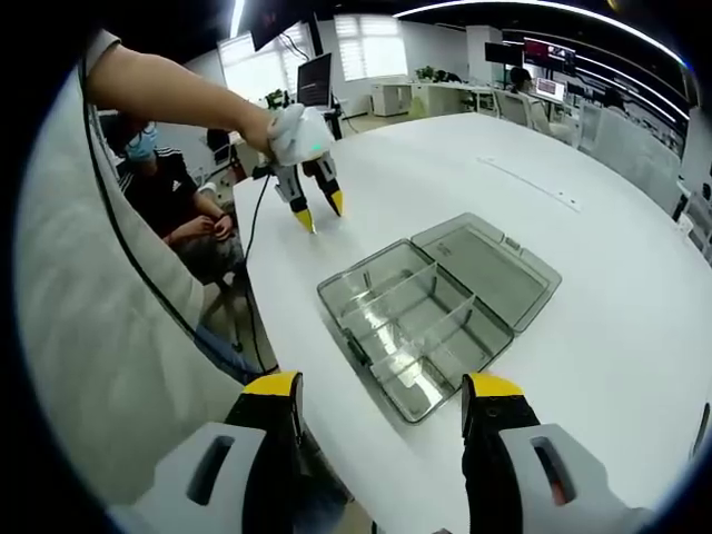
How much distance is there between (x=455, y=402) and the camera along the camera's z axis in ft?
0.59

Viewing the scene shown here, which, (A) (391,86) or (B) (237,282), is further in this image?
(A) (391,86)

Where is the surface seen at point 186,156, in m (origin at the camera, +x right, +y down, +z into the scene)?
(-3.292, -1.991, 2.779)

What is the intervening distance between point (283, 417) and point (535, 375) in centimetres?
23.3

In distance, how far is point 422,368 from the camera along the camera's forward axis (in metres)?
0.21

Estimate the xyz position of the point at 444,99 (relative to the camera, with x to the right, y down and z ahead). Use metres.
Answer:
(1.259, -3.009, 3.224)

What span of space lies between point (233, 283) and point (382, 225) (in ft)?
4.65

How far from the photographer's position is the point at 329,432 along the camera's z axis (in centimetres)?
17.6

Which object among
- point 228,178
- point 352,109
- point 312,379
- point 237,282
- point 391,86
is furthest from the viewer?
point 352,109

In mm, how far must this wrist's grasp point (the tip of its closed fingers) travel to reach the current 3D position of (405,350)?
63

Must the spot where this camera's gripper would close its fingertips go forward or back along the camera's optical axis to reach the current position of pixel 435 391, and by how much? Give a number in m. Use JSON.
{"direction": "forward", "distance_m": 0.064}

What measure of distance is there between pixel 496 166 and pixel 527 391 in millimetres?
510

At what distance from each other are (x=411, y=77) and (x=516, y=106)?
12.081ft

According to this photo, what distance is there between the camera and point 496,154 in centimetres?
53.9

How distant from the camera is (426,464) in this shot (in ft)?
0.48

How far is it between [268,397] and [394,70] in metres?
5.64

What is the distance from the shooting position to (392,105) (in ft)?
12.79

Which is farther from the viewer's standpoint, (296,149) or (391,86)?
(391,86)

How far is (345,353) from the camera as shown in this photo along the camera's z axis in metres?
0.23

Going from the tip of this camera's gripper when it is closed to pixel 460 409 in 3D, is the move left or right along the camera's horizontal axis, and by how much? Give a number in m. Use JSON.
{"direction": "right", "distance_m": 0.067}

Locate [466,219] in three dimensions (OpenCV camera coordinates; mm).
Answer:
(133, -71, 311)

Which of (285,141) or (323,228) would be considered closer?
(285,141)

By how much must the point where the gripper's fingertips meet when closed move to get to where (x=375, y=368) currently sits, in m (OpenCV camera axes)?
(-0.010, 0.023, 0.047)

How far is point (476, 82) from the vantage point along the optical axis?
125.12 inches

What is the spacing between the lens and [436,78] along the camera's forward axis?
3.33 meters

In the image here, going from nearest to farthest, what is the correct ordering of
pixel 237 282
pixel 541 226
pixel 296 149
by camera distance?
pixel 296 149, pixel 541 226, pixel 237 282

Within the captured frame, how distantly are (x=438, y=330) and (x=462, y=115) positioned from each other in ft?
3.85
